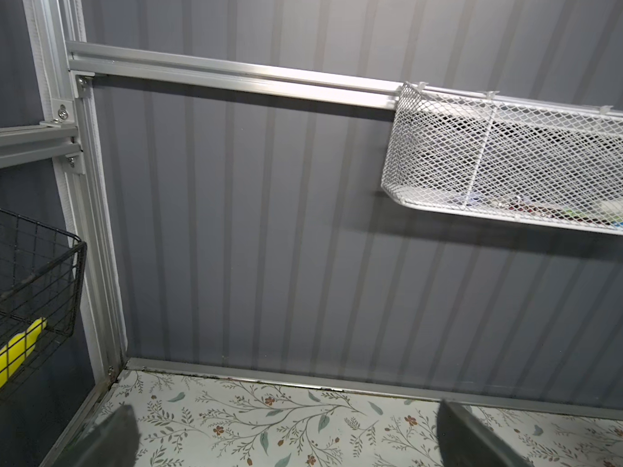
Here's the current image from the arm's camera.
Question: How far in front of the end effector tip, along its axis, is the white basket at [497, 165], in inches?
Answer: 9.8in ahead.

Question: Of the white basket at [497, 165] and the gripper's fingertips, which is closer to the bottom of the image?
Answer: The gripper's fingertips are nearer the bottom of the image than the white basket at [497, 165].

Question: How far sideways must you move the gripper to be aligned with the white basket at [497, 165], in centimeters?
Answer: 21.9cm to the right to line up with the white basket at [497, 165].

